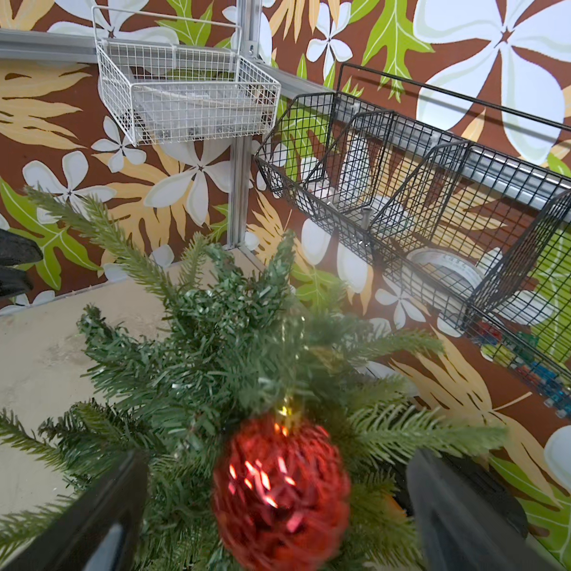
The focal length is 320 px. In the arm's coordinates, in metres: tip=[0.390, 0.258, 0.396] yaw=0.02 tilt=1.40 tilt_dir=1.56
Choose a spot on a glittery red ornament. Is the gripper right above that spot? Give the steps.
Glittery red ornament: pixel (283, 484)
Going straight down, the gripper lands at: (266, 508)
Gap right in the image ≈ 0.005 m
Gap up in the image ≈ 0.005 m
Image right, in the arm's axes = (cos(yaw), sin(yaw)) = (cos(0.02), sin(0.02)) = (1.000, 0.020)
Image up, in the arm's axes = (-sin(yaw), cos(yaw)) = (-0.020, 1.000)
Move = gap right × image right + gap up × image up = 0.005 × (1.000, 0.020) + 0.005 × (-0.020, 1.000) = (0.005, 0.005) m
New position = tip + move = (0.390, 0.258) + (0.005, 0.005) = (0.395, 0.263) m
Length of the move = √(0.005² + 0.005²) = 0.007 m
Lined up (within 0.02 m)? 0.007 < 0.02, so yes
